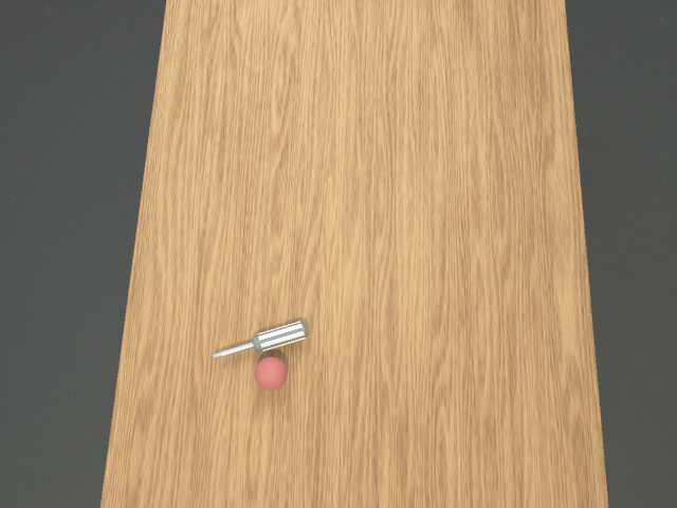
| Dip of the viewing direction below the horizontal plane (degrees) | 71 |
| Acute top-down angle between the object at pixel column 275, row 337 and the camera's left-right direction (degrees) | 17 |
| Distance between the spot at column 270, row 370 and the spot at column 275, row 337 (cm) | 5 |
